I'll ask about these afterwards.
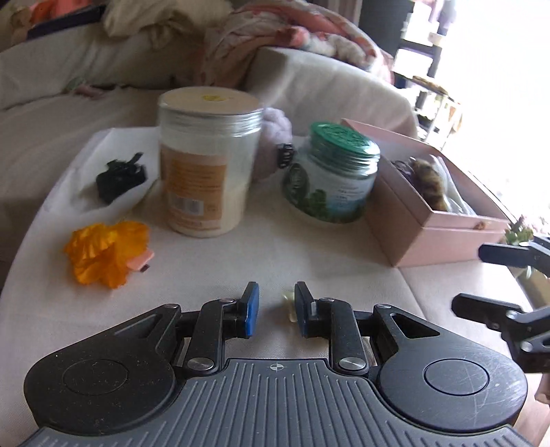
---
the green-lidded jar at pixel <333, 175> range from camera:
0.201 m
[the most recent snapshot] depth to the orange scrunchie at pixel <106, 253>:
0.138 m
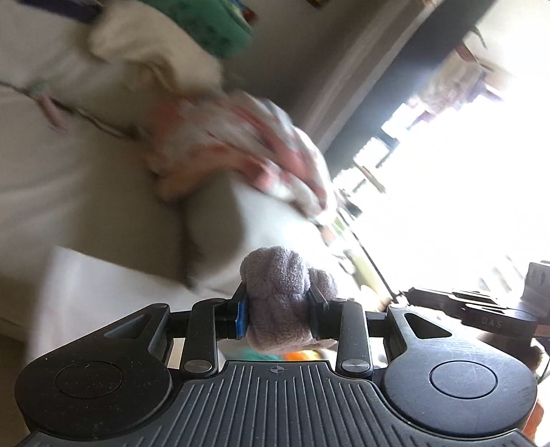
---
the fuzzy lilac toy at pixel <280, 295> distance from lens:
0.119 m
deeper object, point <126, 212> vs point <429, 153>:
point <429, 153>
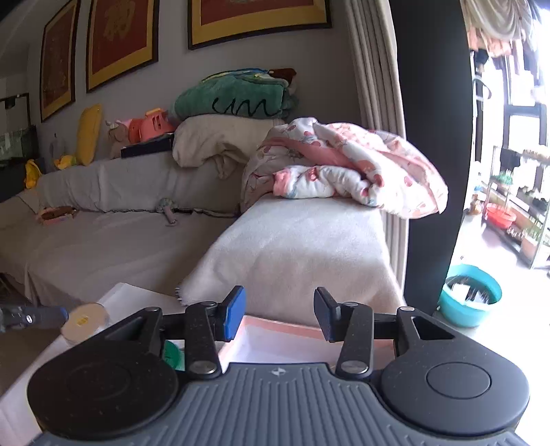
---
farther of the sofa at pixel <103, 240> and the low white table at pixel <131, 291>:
the sofa
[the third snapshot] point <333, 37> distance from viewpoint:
0.836 m
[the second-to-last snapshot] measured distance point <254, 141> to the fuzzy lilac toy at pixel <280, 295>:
0.529 m
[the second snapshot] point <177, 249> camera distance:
0.561 m
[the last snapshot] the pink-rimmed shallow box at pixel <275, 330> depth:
0.292 m
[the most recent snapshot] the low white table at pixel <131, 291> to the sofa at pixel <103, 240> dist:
0.541 m
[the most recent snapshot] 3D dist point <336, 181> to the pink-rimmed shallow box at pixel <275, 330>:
0.275 m
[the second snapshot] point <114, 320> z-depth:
0.293 m
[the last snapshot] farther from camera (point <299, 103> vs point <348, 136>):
point <299, 103>
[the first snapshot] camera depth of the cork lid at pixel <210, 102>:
0.151 m
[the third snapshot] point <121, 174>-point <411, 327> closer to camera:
point <411, 327>
